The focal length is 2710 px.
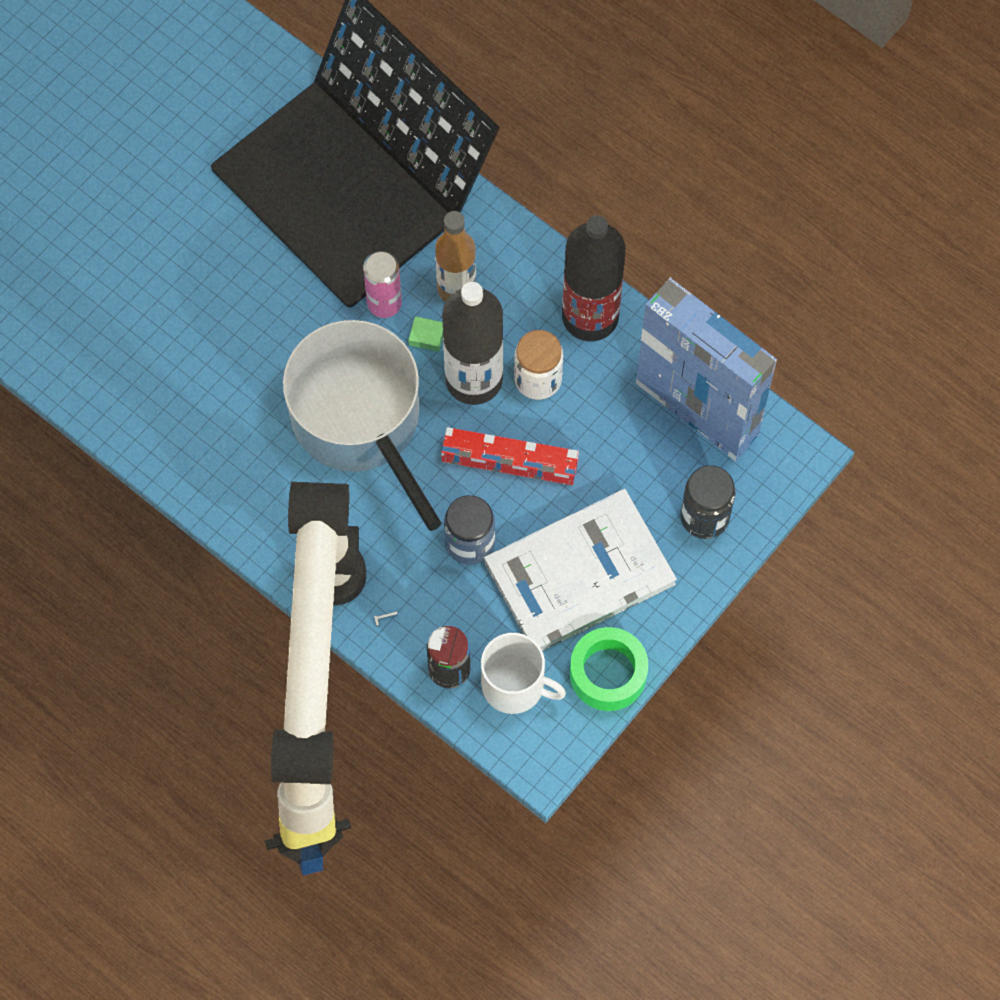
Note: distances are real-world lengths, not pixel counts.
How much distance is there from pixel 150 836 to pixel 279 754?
1.17 meters

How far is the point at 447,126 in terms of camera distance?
13.512ft

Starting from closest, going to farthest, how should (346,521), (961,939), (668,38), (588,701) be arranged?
(346,521), (588,701), (961,939), (668,38)

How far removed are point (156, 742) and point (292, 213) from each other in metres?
1.04

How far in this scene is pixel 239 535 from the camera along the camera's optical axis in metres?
4.03

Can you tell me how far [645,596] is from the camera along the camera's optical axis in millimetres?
3983

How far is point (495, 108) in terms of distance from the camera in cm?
515.1

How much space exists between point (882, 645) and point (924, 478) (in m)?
0.33

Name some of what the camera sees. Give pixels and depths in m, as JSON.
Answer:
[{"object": "mug", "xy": [515, 674], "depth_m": 3.947}, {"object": "jar", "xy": [707, 502], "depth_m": 3.910}]

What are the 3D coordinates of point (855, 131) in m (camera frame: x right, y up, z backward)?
(0.674, 0.699, -5.134)

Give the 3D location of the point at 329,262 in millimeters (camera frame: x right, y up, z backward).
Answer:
(-263, 366, -4172)

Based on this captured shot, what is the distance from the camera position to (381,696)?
15.555ft

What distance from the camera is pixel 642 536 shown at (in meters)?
4.00

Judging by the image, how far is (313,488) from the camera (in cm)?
363.5

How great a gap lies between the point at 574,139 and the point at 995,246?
815 millimetres

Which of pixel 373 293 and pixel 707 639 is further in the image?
pixel 707 639

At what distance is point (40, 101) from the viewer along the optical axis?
4284 mm

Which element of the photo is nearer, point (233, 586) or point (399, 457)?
point (399, 457)
